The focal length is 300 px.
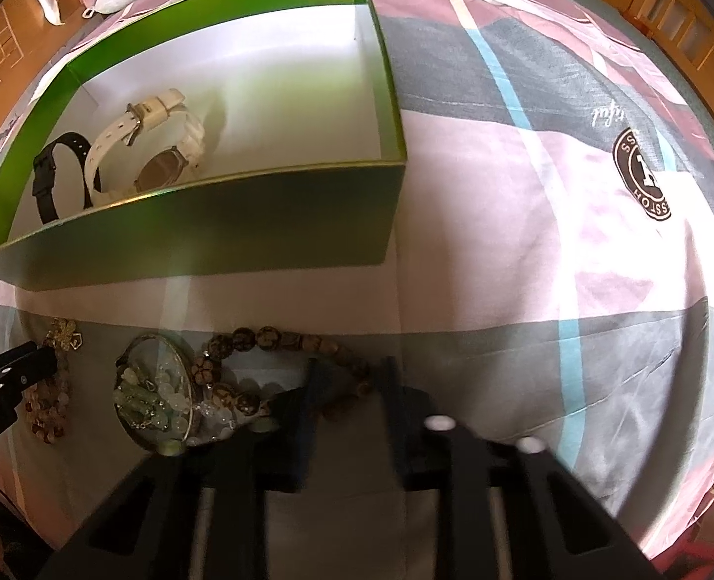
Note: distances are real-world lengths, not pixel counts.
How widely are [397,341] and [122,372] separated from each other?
5.77 inches

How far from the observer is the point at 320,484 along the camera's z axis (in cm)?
11.4

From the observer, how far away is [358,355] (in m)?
0.130

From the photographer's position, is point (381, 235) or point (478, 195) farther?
point (478, 195)

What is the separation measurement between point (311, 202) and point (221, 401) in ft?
0.317

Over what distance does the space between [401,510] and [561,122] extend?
0.277 m

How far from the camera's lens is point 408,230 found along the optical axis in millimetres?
145

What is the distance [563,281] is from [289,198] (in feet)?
0.474

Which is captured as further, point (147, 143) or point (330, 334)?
point (147, 143)

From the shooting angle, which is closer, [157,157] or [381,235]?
[381,235]

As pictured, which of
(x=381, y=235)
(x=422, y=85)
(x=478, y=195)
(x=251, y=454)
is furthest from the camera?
(x=422, y=85)

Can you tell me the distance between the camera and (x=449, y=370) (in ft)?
0.421

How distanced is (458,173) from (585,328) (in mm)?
113

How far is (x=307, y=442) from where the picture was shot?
7.6 cm

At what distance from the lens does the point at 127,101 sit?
179 mm

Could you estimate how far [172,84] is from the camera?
0.181 m

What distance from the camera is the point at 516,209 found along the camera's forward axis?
5.86 inches

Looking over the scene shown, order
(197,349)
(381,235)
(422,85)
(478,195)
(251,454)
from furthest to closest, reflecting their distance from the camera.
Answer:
(422,85) > (478,195) > (197,349) > (381,235) > (251,454)

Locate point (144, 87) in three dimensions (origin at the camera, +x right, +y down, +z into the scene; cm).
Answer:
(-19.6, -18.9, 18.3)

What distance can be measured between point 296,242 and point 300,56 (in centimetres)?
18.1

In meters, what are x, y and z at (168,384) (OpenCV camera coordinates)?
(-0.092, 0.046, 0.123)

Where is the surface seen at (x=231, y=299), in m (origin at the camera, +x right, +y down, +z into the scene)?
(-0.060, 0.005, 0.136)

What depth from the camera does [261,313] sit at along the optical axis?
0.135 meters
